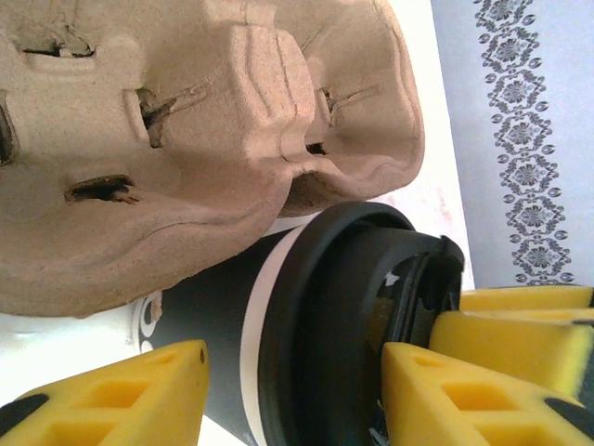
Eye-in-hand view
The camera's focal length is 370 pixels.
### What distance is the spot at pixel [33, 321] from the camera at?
14.1 cm or so.

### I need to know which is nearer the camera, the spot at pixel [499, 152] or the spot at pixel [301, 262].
The spot at pixel [301, 262] sits closer.

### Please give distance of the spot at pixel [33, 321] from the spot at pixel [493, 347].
It's about 16.0 cm.

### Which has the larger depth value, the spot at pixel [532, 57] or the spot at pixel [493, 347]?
The spot at pixel [532, 57].

